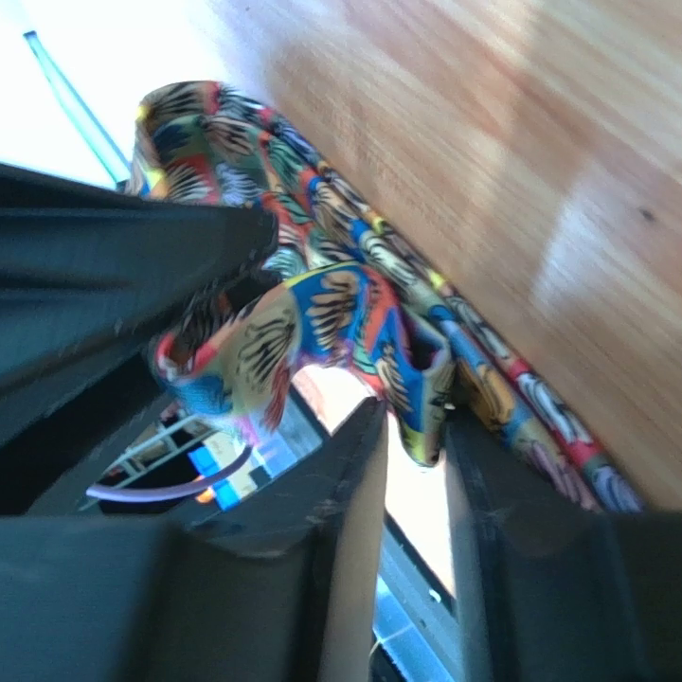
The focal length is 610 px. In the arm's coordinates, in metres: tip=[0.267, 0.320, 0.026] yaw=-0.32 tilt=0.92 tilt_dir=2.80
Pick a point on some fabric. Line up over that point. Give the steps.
Fabric: at (362, 311)
Spot straight below the gripper: (452, 384)
Offset right in the image ~ -0.013 m
Offset up in the image ~ 0.026 m
Image right, in the arm's axes = (cos(yaw), sin(yaw)) = (cos(-0.32), sin(-0.32)) = (0.949, -0.315)
Image up, in the arm's axes = (-sin(yaw), cos(yaw)) = (0.315, 0.949)
Move = offset right * image right + offset up * image up = -0.013 * (0.949, -0.315) + 0.026 * (0.315, 0.949) = (-0.004, 0.029) m
Target = tip + move = (0.267, 0.320) + (-0.004, 0.029) = (0.263, 0.349) m
Distance to move = sqrt((-0.004)**2 + 0.029**2) = 0.029 m
Lined up before moving (within 0.02 m)? 0.029 >= 0.02, so no
